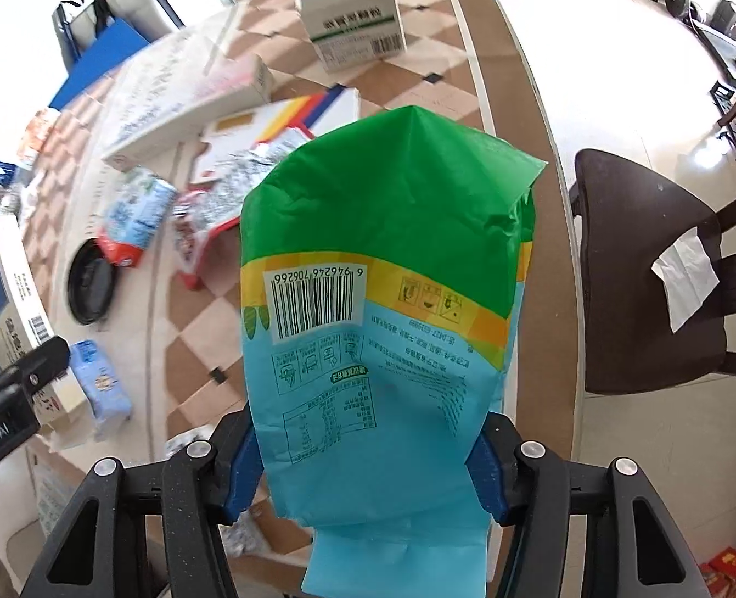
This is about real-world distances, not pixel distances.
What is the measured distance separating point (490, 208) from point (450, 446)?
0.233 feet

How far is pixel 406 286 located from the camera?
0.081 m

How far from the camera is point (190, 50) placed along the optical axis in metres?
0.320

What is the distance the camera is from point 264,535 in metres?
0.206

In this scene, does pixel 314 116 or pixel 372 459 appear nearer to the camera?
pixel 372 459

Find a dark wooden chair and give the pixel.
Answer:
(658, 274)

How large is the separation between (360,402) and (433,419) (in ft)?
0.072

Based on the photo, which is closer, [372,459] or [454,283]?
[454,283]

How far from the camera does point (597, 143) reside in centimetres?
88.8

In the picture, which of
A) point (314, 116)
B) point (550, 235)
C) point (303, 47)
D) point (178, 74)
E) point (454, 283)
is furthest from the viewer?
point (178, 74)

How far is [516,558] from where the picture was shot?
44mm

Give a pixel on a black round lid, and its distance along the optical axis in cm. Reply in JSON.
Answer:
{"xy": [91, 285], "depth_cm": 27.5}

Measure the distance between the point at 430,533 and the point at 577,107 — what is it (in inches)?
53.29

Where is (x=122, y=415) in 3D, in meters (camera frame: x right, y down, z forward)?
(-0.226, 0.108, 0.237)

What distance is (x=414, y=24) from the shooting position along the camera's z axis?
24.8 centimetres

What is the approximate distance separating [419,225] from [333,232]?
0.021 metres

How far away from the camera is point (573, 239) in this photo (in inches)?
7.60

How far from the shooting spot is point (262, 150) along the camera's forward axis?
0.752 ft

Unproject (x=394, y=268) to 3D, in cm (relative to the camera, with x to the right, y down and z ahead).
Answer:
(0.6, -0.7, 8.2)
